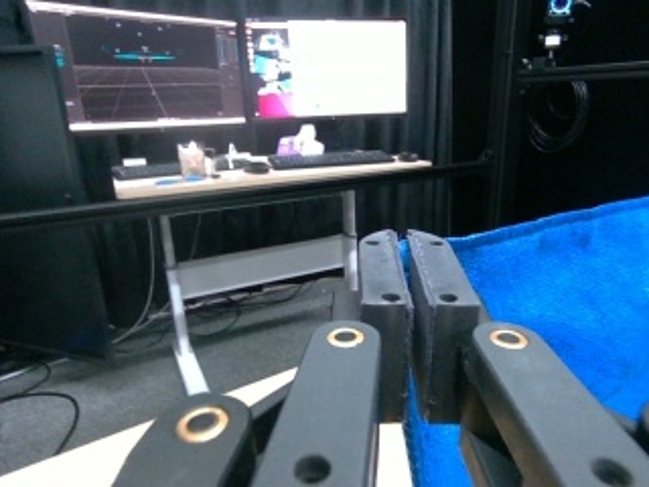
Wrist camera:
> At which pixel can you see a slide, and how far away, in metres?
Not visible
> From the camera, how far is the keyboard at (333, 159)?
Approximately 1.53 m
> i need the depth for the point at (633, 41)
Approximately 1.16 m
